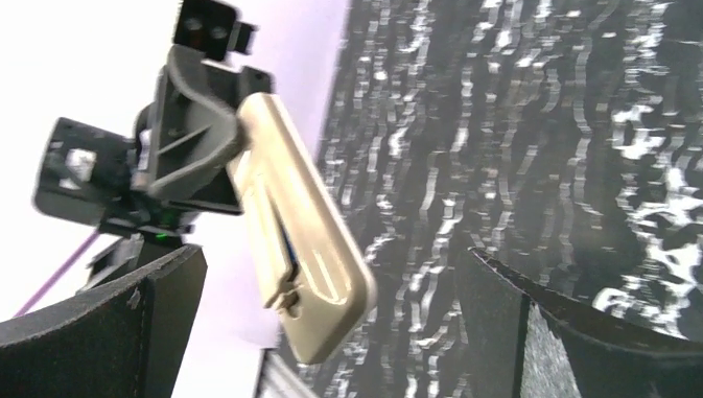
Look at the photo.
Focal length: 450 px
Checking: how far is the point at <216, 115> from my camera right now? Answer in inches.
Looks like 9.1 inches.

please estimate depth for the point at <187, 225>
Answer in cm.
I'd estimate 37.3 centimeters.

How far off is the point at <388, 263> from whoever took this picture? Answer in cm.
Maybe 55.0 centimeters.

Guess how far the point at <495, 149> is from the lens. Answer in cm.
Roughly 43.8 centimeters.

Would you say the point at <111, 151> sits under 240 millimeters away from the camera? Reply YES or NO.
NO

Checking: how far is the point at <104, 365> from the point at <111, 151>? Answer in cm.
Close to 27.1 centimeters.

